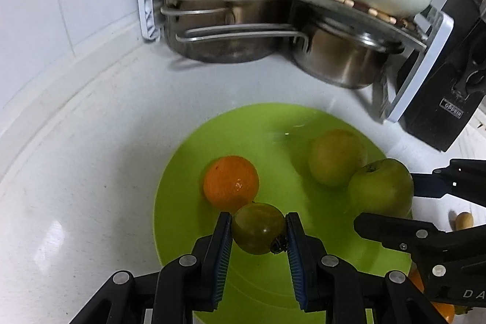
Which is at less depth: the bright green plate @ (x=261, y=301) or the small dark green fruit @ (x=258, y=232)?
the small dark green fruit
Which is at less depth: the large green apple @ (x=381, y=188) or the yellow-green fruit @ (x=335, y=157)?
the large green apple
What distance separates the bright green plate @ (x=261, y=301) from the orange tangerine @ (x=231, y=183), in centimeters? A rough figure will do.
8 cm
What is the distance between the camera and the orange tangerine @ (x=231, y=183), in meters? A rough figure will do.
0.15 m
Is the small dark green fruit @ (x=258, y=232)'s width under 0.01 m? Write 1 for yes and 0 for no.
0
